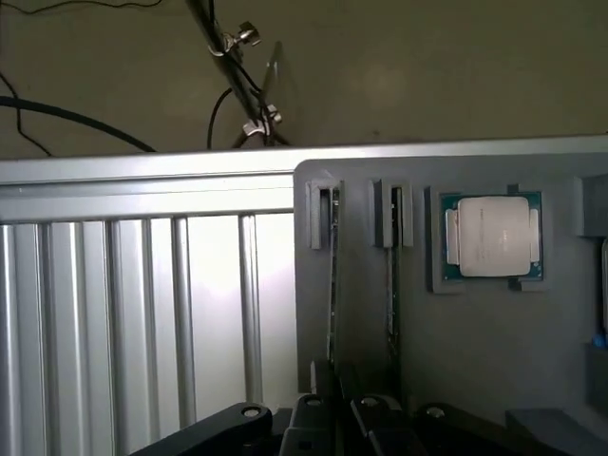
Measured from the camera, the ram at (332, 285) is 0.205 meters away.
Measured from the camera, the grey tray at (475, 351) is 0.209 meters away.
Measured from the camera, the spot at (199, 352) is 0.219 meters away.
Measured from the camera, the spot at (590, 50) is 1.078 meters away.
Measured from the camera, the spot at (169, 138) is 1.077 meters away.
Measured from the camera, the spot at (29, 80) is 1.089 meters away.
